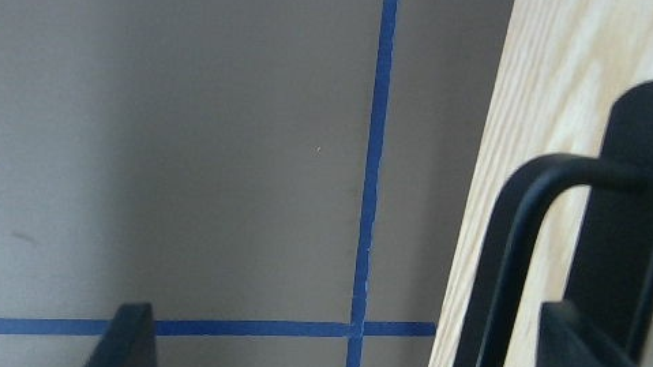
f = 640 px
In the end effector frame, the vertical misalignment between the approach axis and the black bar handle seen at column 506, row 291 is 14 mm up.
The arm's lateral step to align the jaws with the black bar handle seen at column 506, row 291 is 35 mm to the right.
